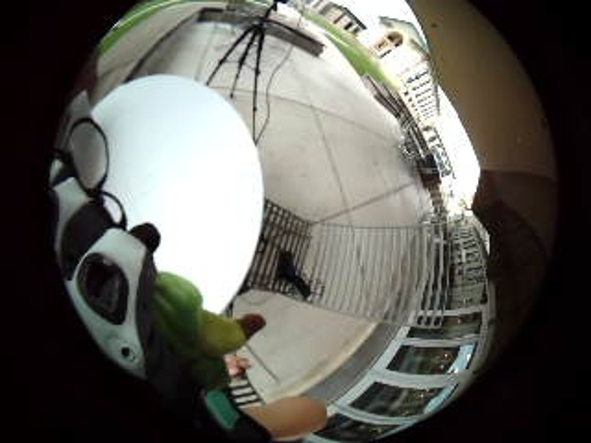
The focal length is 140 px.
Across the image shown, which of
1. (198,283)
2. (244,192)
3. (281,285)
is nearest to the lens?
(198,283)

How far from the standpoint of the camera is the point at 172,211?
0.749 ft

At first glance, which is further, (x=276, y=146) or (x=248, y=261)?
(x=276, y=146)

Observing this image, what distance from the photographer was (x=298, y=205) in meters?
1.30

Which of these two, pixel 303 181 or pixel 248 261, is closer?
pixel 248 261

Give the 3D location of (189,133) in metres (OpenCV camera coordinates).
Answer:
(-0.285, -0.205, 0.263)

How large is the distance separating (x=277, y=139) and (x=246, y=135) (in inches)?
44.87

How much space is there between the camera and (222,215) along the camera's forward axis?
28.6 centimetres

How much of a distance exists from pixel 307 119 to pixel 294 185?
3.520 feet

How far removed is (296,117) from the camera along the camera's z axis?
1.56m

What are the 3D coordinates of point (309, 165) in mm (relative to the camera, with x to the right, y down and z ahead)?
(102, -528, 1482)

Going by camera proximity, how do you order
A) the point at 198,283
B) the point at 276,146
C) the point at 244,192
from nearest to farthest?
the point at 198,283
the point at 244,192
the point at 276,146

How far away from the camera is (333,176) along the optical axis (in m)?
1.63

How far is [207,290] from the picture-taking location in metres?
0.23

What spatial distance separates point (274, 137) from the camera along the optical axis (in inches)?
52.70

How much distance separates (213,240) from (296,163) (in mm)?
1280

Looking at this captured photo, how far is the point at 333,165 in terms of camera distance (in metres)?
1.68

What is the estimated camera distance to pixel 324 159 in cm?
161.9

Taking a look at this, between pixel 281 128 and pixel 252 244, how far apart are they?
1513 millimetres

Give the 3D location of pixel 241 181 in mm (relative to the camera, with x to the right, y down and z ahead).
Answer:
(-144, -77, 321)

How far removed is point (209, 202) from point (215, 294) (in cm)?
20.0

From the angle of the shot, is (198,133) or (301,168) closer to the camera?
(198,133)

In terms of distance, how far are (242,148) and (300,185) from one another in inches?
40.83
